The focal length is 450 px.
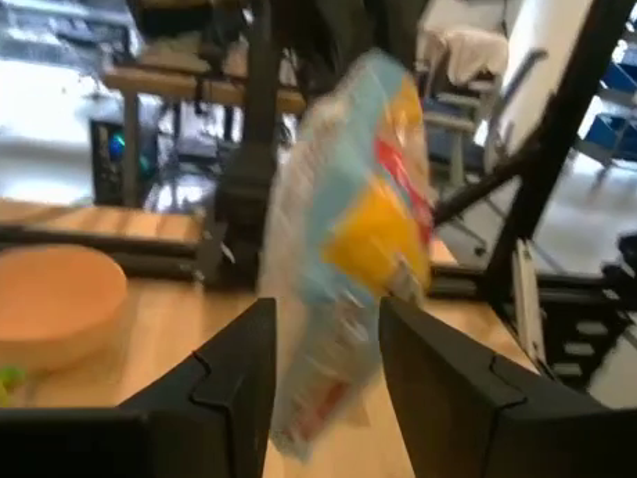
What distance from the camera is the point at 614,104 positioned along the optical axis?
3.973 m

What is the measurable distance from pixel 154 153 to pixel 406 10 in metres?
2.338

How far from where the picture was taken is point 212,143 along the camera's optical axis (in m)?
2.803

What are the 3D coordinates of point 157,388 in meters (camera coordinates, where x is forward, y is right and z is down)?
(0.062, -0.023, 0.021)

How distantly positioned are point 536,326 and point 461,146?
1.905 metres

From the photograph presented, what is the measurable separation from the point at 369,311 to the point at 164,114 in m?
2.713

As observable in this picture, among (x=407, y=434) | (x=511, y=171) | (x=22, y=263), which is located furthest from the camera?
(x=511, y=171)

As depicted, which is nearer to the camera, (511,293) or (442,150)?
(511,293)

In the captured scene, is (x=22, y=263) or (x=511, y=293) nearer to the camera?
(x=22, y=263)

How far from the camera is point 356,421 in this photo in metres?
0.435

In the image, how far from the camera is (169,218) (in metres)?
0.718

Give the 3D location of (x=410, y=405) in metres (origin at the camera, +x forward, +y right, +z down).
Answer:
(0.088, 0.018, 0.032)

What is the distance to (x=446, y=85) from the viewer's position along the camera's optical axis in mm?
3393

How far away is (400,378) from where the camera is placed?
3.62 inches

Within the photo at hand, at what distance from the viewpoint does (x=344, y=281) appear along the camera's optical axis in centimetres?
12.7

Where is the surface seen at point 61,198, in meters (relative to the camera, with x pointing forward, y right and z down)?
(2.414, -1.434, -0.224)

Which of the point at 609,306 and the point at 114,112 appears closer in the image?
the point at 609,306

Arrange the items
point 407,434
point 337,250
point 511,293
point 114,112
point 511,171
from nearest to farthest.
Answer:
1. point 407,434
2. point 337,250
3. point 511,171
4. point 511,293
5. point 114,112

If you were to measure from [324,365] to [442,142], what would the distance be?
242.4cm

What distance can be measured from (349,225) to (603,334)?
2.401 feet

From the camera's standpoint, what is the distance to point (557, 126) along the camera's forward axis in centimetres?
53.1

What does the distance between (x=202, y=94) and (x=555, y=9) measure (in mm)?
2868

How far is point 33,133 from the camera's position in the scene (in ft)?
10.306
